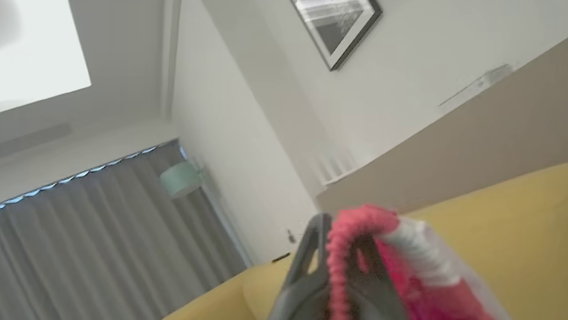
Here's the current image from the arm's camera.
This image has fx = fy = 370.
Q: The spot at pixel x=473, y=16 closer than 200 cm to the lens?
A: Yes.
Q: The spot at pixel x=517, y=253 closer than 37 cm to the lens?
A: No.
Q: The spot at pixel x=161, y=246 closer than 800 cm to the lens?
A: Yes.
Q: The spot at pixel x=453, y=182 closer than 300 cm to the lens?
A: Yes.
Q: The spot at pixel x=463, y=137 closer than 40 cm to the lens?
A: No.
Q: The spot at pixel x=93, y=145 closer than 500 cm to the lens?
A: Yes.
